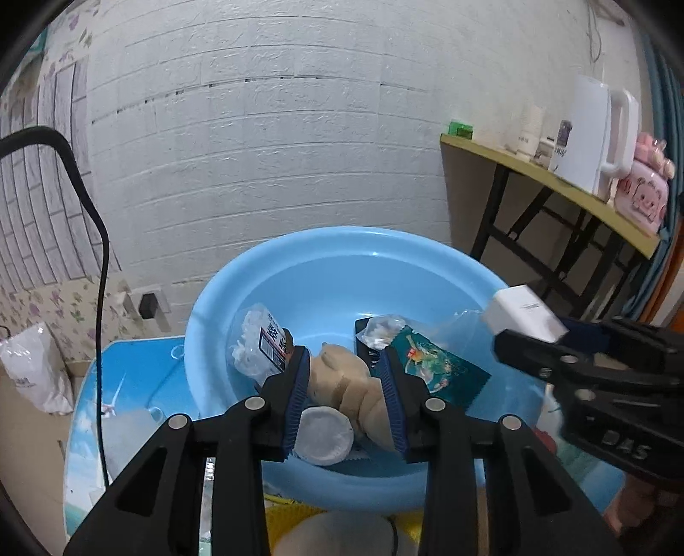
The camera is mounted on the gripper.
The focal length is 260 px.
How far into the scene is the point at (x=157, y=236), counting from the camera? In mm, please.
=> The scene depth at the point at (x=157, y=236) is 512 mm.
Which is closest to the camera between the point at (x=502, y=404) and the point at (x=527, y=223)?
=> In this photo, of the point at (x=502, y=404) and the point at (x=527, y=223), the one closer to the camera is the point at (x=502, y=404).
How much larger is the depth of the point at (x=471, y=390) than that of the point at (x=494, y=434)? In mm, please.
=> The difference in camera distance, the point at (x=471, y=390) minus the point at (x=494, y=434), is 119 mm.
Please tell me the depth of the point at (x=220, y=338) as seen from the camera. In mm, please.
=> The point at (x=220, y=338) has a depth from the camera of 162 mm.
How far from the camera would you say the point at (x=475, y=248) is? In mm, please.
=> The picture puts the point at (x=475, y=248) at a depth of 739 mm.
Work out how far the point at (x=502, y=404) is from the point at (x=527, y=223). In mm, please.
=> The point at (x=502, y=404) and the point at (x=527, y=223) are 650 mm apart.
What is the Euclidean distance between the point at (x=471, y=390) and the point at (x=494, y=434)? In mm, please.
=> The 3D distance between the point at (x=471, y=390) and the point at (x=494, y=434) comes to 137 mm.
